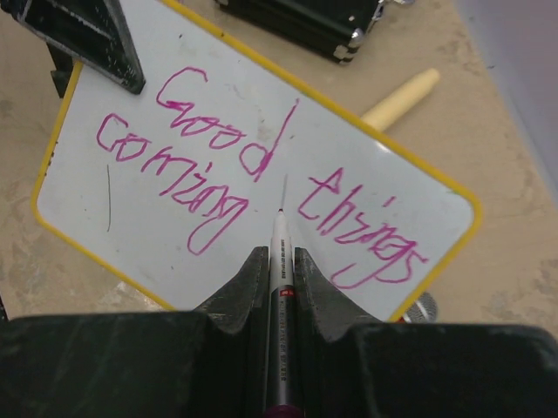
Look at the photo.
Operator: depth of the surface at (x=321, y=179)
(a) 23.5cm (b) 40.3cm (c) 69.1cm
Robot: a
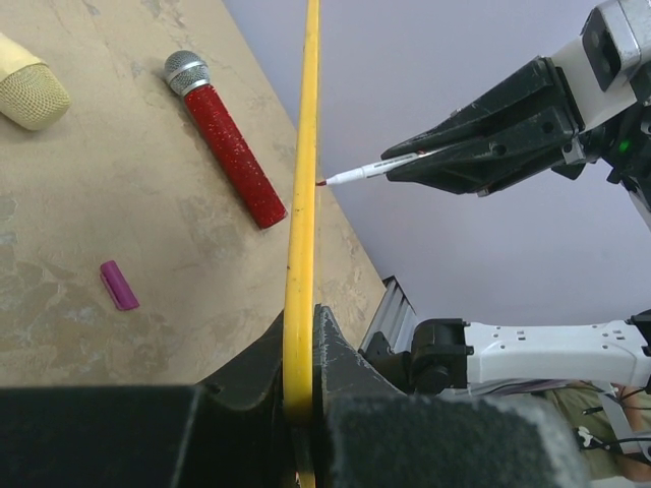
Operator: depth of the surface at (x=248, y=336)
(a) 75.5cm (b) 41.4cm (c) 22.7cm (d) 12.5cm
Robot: b
